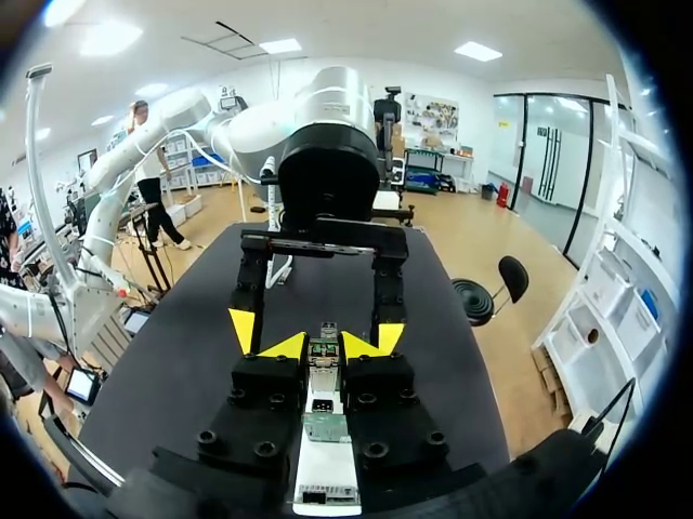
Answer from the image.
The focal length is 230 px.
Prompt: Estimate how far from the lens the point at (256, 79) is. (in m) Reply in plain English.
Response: The range from the camera to the point at (256, 79) is 3.23 meters.

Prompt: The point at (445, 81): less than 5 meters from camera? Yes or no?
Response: yes

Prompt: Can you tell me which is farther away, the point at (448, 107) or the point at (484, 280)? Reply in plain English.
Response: Looking at the point at (448, 107) and the point at (484, 280), the one further back is the point at (448, 107).

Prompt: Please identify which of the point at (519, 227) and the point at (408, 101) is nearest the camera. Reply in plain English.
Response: The point at (519, 227) and the point at (408, 101) differ in depth, and the closer of them is the point at (519, 227).

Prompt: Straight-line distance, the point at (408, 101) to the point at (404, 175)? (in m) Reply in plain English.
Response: The direct distance between the point at (408, 101) and the point at (404, 175) works out to 1.53 meters.

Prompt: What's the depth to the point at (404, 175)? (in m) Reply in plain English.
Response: The camera is separated from the point at (404, 175) by 3.47 meters.

